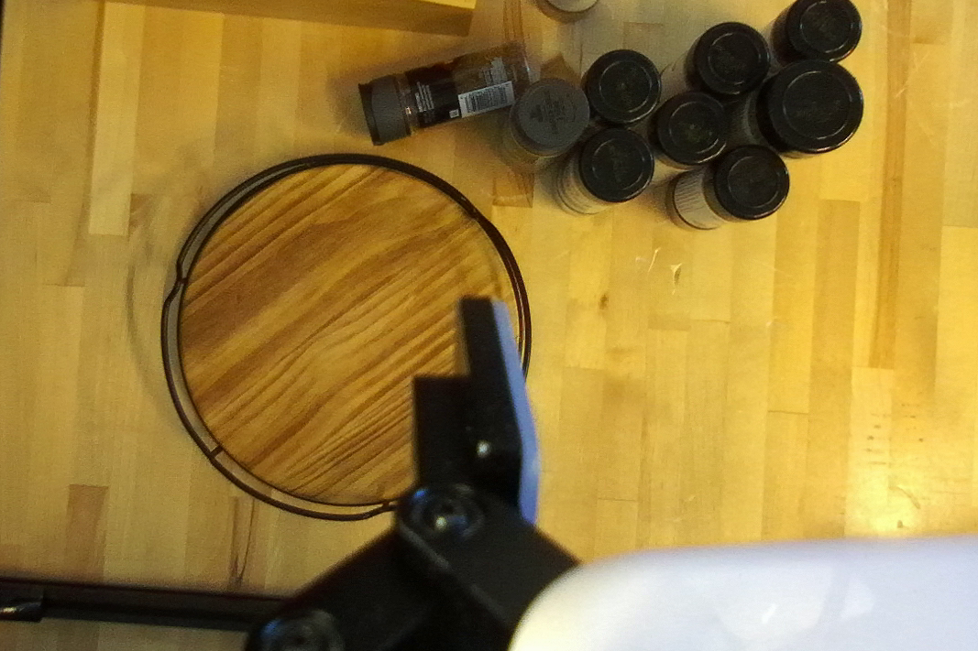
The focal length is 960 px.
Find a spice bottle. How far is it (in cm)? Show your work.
Position in the image: (429, 95)
Edge pixels: (365, 115), (529, 66)
Size in the image = sqrt((529 - 365)^2 + (115 - 66)^2) = 171 px
True size: about 11.4 cm
Distance = focal length * true size / size in the image = 960 * 11.4 / 171 = 64.0 cm
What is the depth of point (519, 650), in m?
0.077
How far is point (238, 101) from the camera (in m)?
0.678
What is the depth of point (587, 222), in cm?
67.0
